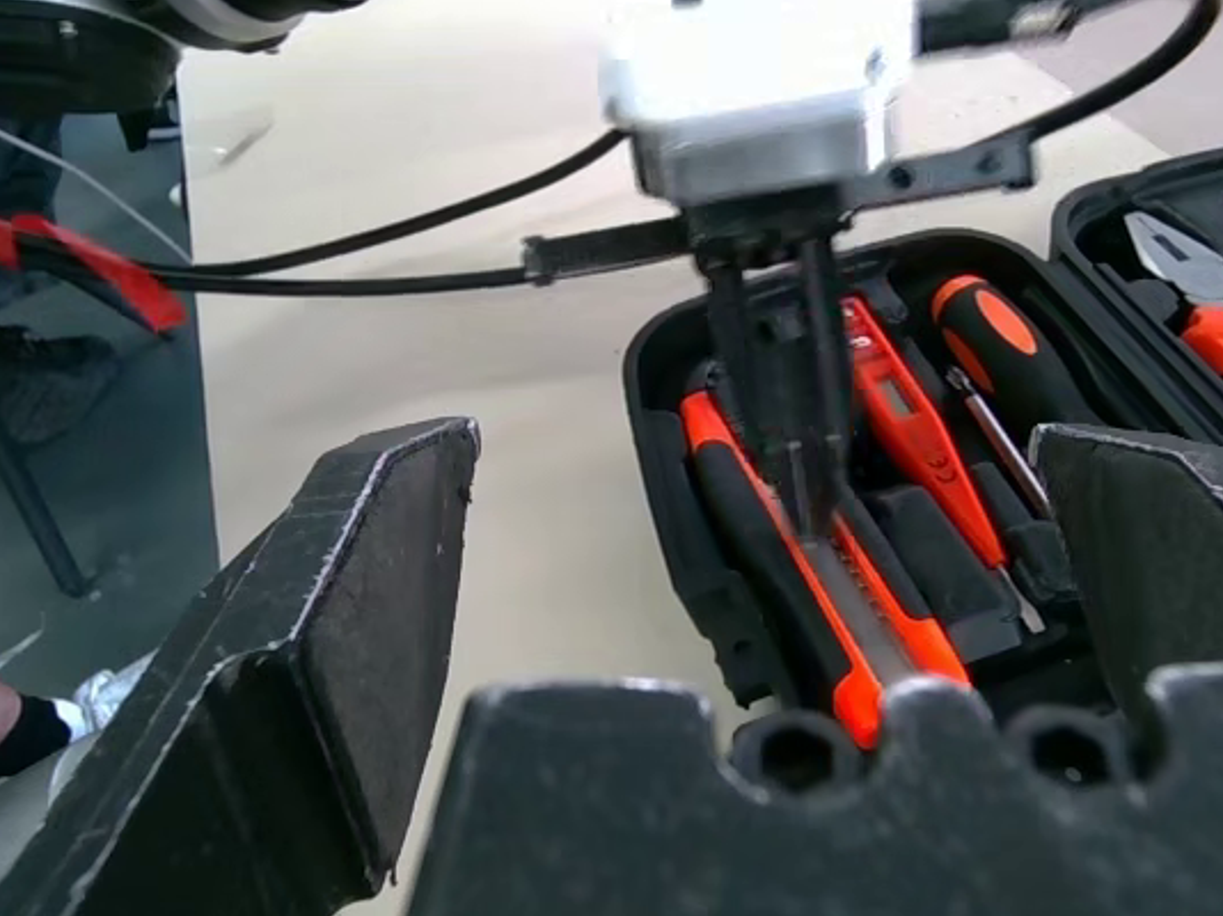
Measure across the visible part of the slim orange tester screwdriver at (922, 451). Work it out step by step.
Actual size ≈ 1.8 cm
Opposite edges: (898, 467), (950, 433)
Size in pixels = √((950 − 898)² + (467 − 433)²) = 62 px
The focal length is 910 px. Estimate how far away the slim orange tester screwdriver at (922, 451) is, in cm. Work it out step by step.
Depth = focal length × actual size ÷ size in pixels = 910 × 1.8 ÷ 62 = 26.4 cm
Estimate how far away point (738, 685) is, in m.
0.207
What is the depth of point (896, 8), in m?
0.148
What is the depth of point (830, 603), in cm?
21.7
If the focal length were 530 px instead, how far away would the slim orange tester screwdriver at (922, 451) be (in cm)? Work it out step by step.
Depth = focal length × actual size ÷ size in pixels = 530 × 1.8 ÷ 62 = 15.4 cm
